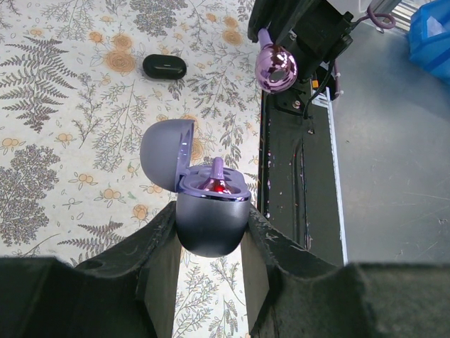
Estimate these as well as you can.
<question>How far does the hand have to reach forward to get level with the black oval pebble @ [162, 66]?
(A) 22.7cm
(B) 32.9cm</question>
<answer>(B)</answer>
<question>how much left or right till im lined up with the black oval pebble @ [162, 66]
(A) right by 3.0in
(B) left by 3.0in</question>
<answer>(B)</answer>
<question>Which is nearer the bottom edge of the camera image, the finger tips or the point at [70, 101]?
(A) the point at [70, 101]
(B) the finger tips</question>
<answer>(B)</answer>
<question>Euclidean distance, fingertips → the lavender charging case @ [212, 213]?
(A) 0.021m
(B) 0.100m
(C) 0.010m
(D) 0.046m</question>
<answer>(D)</answer>
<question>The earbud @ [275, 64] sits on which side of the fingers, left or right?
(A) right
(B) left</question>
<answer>(A)</answer>
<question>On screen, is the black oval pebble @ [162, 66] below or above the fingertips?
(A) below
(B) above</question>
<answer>(B)</answer>
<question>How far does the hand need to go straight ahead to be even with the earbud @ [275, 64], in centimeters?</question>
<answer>1.9cm.</answer>
